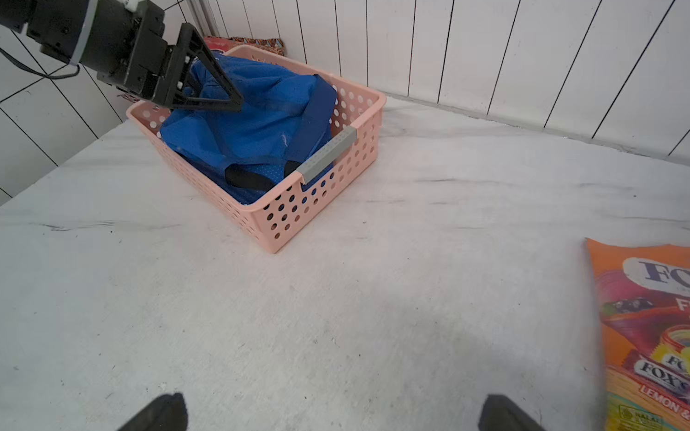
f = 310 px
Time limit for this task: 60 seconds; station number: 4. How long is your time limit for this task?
The time limit is 60 seconds.
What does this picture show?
It shows a pink basket holding a blue fabric item on a white surface, with a black robotic gripper above it and a colourful package off to the right.
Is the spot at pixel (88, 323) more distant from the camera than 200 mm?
Yes
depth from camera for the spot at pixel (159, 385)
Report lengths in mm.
Around 268 mm
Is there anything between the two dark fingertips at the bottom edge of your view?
No, the fingertips are apart with only the bare white surface visible between them.
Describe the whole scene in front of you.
A pink plastic basket with holes in its sides sits on a white, faintly marbled surface, with a blue fabric item inside it. A black robotic gripper reaches in over the basket from the upper left, and part of an orange and red package is visible at the right edge. White panelling with dark lines runs along the back.
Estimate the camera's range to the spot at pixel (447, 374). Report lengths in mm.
Around 253 mm
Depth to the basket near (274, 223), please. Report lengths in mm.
Around 309 mm
